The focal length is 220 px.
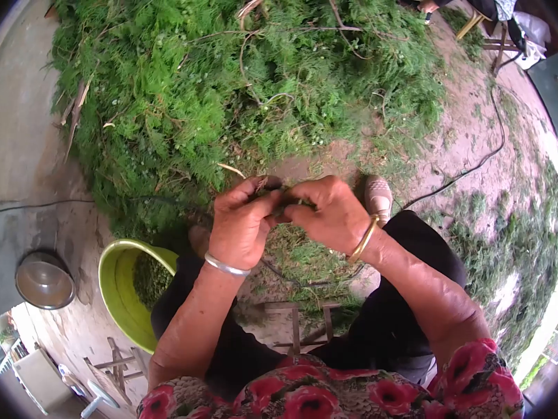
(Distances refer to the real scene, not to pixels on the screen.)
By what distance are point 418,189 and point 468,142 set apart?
37.5 cm

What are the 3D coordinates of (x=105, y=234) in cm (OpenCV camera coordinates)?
(-79.1, 12.3, 74.0)

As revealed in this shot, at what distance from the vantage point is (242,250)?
23.3cm

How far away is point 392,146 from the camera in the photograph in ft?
2.10

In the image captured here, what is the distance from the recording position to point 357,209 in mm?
209

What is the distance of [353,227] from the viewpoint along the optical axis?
0.662ft

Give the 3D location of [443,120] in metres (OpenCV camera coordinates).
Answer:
(0.666, -0.350, 0.618)

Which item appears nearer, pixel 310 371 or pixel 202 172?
pixel 310 371

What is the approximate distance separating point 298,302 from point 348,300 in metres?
0.17

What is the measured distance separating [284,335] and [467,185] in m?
0.94

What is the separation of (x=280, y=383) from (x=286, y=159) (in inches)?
23.87

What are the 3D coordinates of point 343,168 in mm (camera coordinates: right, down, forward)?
(208, -131, 666)

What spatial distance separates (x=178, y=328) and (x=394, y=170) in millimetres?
732

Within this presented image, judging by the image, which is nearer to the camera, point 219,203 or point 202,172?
point 219,203

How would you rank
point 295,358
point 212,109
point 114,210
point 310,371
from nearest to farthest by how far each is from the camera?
1. point 310,371
2. point 295,358
3. point 212,109
4. point 114,210

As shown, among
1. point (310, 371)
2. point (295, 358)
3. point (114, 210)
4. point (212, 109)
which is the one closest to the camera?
point (310, 371)

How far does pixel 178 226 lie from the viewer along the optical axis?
72.4cm

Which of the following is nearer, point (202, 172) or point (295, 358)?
point (295, 358)

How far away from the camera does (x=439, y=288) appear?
186mm

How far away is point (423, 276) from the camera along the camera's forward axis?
0.19 meters

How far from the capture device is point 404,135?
2.083 feet

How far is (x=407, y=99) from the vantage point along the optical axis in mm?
593

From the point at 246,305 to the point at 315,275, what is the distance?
27.2 centimetres
